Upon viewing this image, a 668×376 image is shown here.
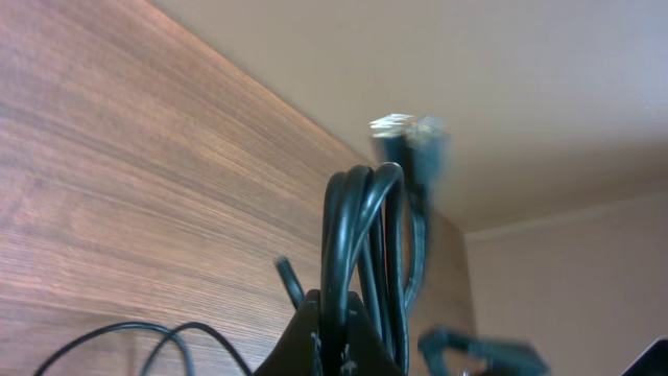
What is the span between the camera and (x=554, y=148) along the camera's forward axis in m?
0.670

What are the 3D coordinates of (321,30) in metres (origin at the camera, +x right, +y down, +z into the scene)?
(-0.018, -0.226, 0.481)

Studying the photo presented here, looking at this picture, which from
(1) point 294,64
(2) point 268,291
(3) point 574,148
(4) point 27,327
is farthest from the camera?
(3) point 574,148

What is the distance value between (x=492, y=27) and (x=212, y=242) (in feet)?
1.538

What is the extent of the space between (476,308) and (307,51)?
0.794 metres

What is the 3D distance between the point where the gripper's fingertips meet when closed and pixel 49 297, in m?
0.315

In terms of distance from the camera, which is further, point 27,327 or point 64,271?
point 64,271

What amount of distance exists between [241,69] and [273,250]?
0.956 feet

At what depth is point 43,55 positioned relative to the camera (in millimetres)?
339

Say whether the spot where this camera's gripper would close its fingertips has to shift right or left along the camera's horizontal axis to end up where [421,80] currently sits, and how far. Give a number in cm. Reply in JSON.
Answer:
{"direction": "right", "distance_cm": 14.2}

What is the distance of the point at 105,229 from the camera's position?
333 mm

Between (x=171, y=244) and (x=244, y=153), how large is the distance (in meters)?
0.172

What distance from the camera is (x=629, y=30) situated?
0.456 metres

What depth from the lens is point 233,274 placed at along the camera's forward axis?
42.1 cm

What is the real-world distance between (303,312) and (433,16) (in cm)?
47.7

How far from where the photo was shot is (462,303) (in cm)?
86.6

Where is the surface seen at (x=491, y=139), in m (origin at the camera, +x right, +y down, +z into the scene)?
(0.305, -0.096, 0.657)

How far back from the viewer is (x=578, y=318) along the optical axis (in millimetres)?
762

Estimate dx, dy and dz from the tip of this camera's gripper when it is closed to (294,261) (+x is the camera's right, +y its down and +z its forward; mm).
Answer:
(-57, 73, 404)

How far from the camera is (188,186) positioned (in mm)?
412

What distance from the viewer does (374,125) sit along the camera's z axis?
2.115 ft

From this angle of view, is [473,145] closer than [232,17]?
No

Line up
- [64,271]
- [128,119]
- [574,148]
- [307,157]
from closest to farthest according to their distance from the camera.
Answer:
1. [64,271]
2. [128,119]
3. [307,157]
4. [574,148]

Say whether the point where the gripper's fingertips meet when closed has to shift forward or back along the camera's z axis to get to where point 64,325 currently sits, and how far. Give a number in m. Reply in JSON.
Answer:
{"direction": "forward", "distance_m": 0.192}

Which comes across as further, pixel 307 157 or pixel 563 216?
pixel 563 216

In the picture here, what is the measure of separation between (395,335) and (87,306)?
31.2 cm

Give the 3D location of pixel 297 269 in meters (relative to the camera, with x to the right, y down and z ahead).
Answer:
(-0.054, 0.119, 0.498)
